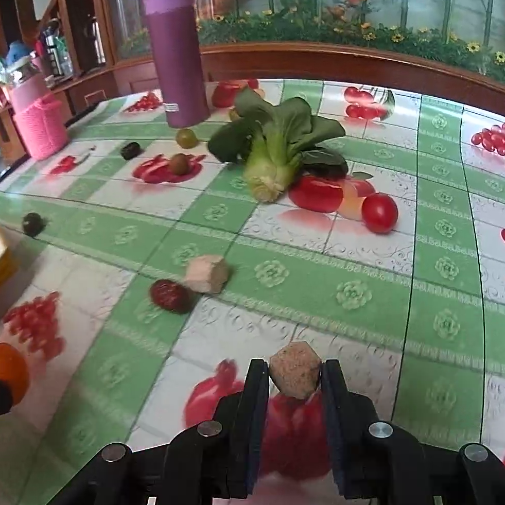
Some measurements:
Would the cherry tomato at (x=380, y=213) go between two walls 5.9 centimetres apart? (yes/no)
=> Yes
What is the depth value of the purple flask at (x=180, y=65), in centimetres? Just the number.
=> 31.2
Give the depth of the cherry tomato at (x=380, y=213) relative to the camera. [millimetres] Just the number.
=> 229
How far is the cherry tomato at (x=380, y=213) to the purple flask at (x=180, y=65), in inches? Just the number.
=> 12.5
